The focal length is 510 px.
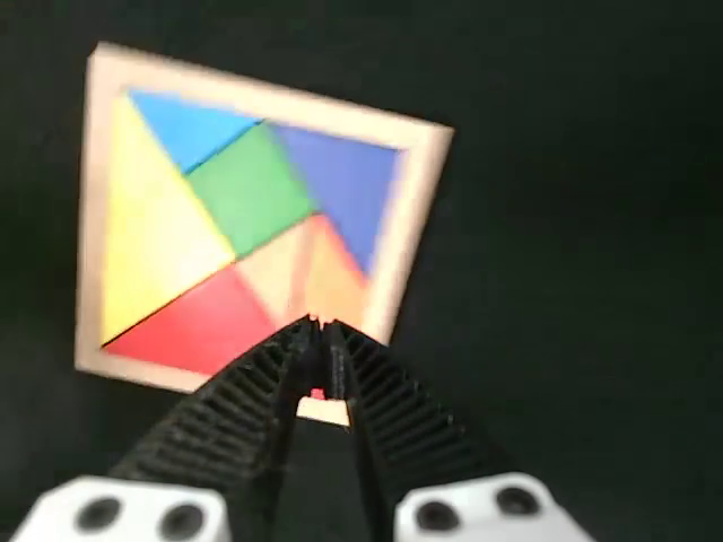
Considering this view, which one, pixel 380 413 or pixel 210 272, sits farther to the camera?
pixel 210 272

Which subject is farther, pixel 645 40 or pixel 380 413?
pixel 645 40

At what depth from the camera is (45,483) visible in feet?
0.80

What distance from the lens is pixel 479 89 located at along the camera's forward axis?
174 mm

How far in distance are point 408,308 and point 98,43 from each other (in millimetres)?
147

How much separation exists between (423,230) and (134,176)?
0.354ft

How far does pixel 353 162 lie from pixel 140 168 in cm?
7.8

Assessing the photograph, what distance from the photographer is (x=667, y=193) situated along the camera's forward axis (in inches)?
7.10

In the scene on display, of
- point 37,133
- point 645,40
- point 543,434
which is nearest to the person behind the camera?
point 645,40

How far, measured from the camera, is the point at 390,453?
9.1 centimetres

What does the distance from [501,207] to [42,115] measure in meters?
0.17

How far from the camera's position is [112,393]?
22.4 centimetres

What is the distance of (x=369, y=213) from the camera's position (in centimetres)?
18.6

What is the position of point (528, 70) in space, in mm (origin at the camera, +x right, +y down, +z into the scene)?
(57, -64, 171)

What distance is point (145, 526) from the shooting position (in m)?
0.07

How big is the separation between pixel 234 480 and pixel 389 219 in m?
0.12

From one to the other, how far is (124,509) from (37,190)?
0.539 ft

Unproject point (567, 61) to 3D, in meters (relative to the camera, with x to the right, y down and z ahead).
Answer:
(0.070, -0.066, 0.169)

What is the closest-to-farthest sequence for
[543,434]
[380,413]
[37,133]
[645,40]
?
[380,413] → [645,40] → [37,133] → [543,434]

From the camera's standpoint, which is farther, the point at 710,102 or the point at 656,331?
the point at 656,331

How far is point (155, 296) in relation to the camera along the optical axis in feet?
0.67

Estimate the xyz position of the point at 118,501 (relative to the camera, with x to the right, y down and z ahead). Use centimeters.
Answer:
(-3.5, 3.5, 7.6)

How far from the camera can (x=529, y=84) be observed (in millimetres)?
172
